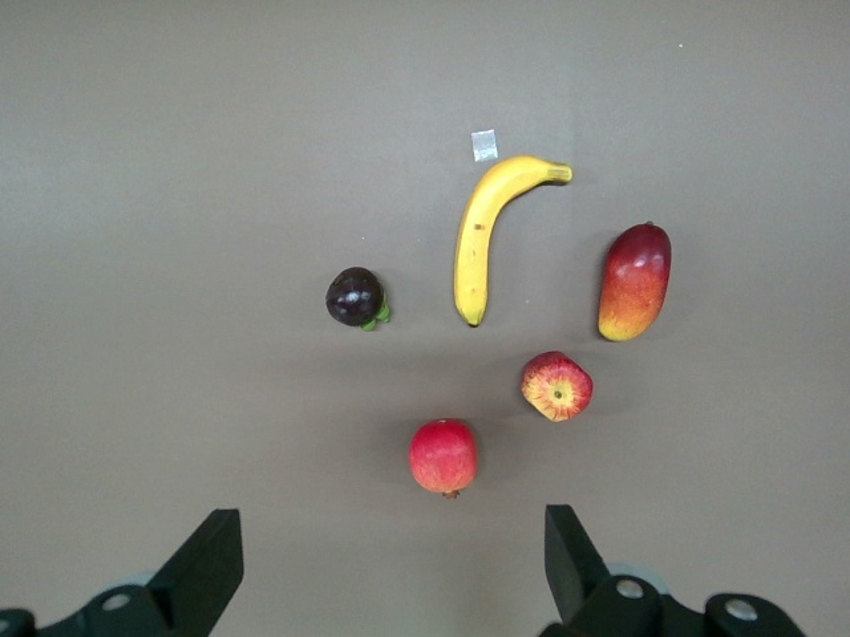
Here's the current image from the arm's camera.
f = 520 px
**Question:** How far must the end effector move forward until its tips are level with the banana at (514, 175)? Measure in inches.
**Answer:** 14.3 inches

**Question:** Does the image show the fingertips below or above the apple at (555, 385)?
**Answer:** below

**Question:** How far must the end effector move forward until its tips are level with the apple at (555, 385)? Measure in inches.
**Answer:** 13.9 inches

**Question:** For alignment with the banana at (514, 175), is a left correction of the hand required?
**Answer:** no

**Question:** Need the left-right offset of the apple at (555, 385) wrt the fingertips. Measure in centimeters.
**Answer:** right 13.7 centimeters

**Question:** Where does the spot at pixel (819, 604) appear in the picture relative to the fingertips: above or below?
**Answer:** below

